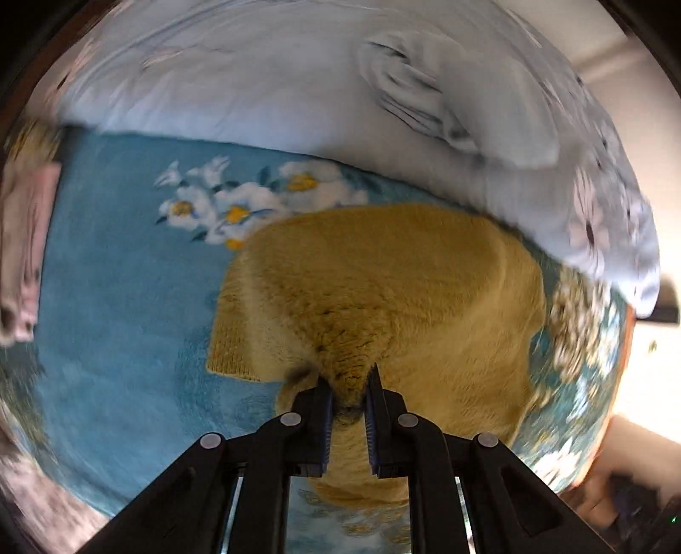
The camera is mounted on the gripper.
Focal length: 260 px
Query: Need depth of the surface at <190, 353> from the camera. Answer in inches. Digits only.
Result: 8.3
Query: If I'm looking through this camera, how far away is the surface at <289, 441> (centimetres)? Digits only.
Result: 6.7
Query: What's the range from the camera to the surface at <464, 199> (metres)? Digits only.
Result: 0.287
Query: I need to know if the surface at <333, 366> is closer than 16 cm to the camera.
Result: yes
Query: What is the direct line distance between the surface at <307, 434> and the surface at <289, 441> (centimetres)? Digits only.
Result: 0.6
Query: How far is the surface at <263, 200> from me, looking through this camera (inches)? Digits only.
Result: 9.4
